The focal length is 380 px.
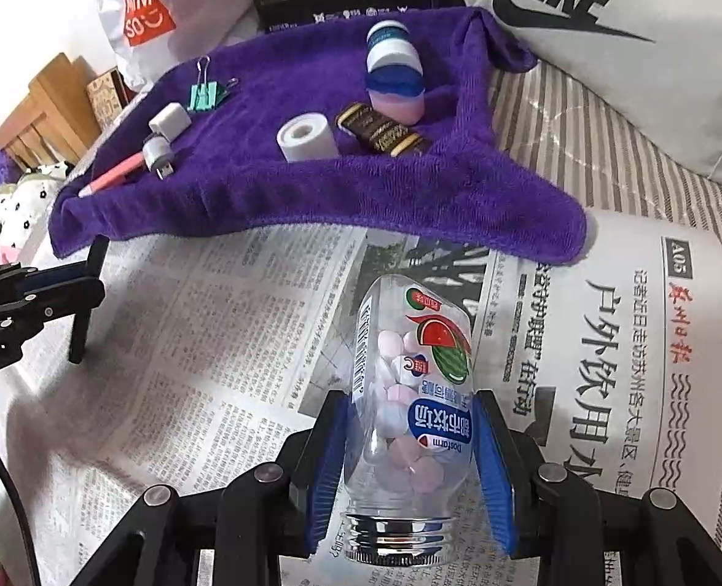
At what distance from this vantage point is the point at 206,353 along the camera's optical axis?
6.75 inches

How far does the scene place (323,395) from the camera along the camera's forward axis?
0.146m

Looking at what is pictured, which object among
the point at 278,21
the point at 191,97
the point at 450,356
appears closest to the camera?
the point at 450,356

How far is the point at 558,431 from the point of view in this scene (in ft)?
0.372

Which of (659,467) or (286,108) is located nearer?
(659,467)

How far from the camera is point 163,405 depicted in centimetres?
16.3

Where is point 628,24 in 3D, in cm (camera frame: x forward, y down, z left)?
(12.9, -15.3, -14.0)

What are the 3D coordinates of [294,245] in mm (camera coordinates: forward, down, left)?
(189, -24, 34)

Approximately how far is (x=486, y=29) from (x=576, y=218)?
0.603ft

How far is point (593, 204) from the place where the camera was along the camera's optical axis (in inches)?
6.20

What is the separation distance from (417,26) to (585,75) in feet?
0.456

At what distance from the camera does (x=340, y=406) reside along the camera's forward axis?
0.105 m

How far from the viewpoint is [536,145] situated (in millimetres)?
187

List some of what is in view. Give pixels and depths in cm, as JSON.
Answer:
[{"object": "candy bottle", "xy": [412, 397], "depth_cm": 9.7}]

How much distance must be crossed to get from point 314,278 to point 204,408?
0.079 m

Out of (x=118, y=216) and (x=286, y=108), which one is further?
(x=286, y=108)

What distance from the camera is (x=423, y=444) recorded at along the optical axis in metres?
0.092

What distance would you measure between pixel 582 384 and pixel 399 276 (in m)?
0.078
